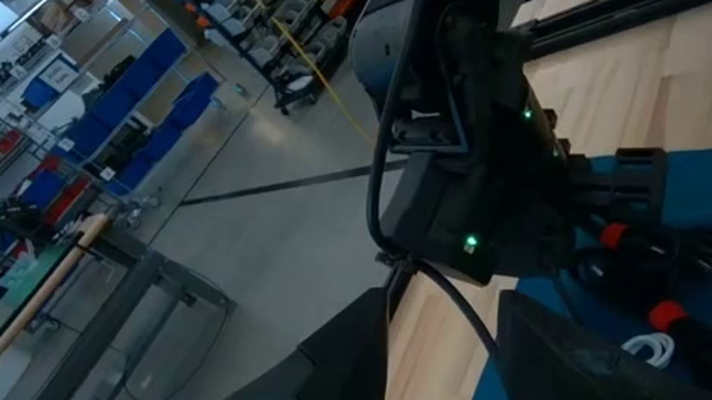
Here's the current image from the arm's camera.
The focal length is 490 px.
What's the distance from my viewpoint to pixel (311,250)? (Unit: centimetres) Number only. 265.8
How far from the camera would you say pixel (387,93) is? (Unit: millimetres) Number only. 277
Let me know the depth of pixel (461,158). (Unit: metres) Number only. 0.264
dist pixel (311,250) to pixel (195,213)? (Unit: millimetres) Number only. 2116
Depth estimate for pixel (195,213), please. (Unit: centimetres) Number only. 443.1
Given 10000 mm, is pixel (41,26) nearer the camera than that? Yes
